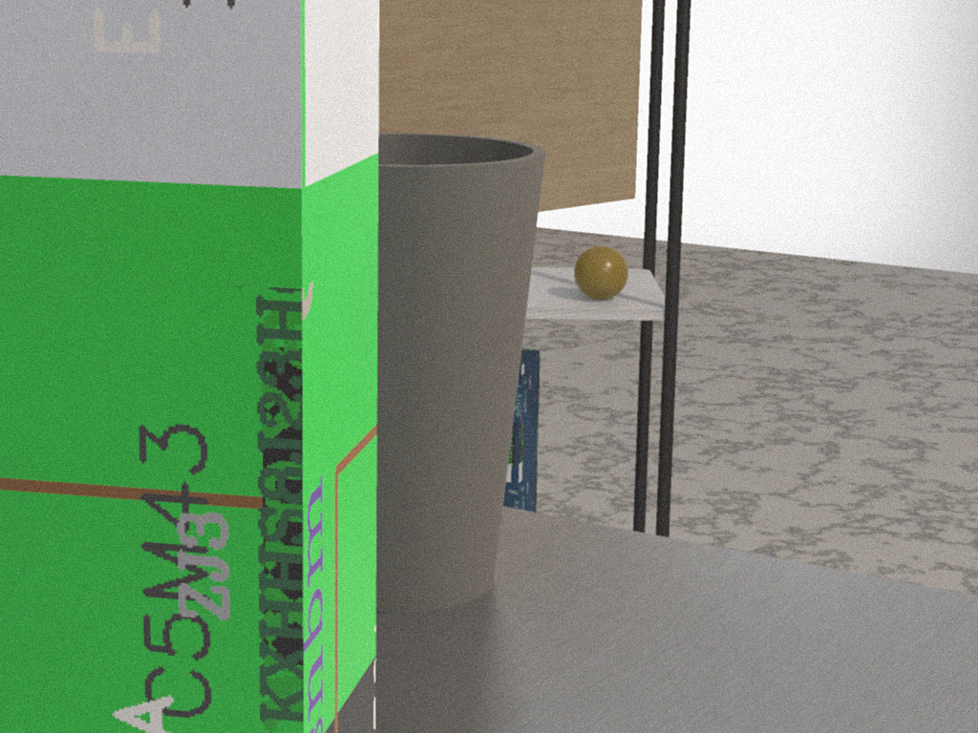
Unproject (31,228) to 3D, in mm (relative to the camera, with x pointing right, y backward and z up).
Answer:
(-54, -228, 16)

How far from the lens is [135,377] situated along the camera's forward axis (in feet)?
0.752

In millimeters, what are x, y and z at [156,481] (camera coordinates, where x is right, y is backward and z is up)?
(-40, -232, -14)

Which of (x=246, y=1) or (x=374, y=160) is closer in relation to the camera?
(x=246, y=1)

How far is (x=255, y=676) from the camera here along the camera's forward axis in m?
0.235

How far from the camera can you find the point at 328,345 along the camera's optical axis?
0.774 ft

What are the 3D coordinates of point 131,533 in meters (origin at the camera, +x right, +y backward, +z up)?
(-0.043, -0.234, -0.020)

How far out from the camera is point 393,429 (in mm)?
463

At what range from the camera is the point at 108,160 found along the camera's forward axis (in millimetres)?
224

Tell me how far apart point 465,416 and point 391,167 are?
65mm

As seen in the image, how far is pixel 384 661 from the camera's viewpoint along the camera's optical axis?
1.465 feet

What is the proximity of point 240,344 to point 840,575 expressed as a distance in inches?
12.46

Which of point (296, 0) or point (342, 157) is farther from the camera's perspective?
point (342, 157)

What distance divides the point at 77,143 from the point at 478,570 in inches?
10.91

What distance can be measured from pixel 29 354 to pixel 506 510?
0.340 m

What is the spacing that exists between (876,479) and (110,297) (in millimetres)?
2915

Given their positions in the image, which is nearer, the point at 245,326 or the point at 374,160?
the point at 245,326

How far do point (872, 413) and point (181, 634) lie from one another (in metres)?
3.320

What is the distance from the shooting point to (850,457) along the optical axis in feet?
10.446

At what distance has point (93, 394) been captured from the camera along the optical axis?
231 millimetres

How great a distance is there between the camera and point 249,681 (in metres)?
0.235
